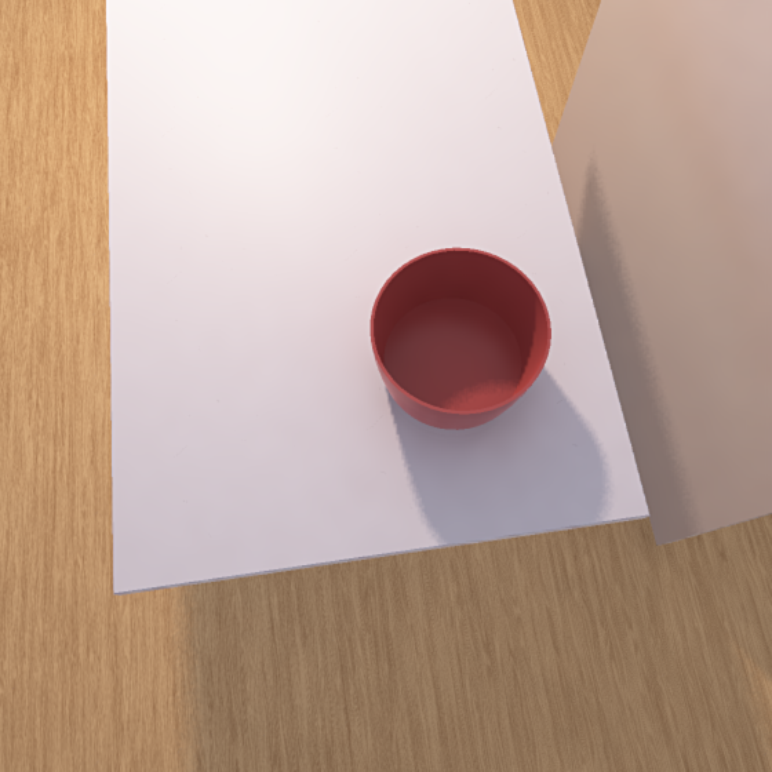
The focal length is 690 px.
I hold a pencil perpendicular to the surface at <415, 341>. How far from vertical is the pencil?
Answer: around 0°
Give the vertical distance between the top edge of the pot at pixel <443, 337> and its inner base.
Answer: around 129 mm
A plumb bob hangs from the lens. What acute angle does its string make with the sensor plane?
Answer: around 71°
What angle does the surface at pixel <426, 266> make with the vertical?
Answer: around 4°
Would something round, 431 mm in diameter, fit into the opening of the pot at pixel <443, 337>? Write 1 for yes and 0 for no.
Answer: 0
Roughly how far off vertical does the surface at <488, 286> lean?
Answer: around 7°
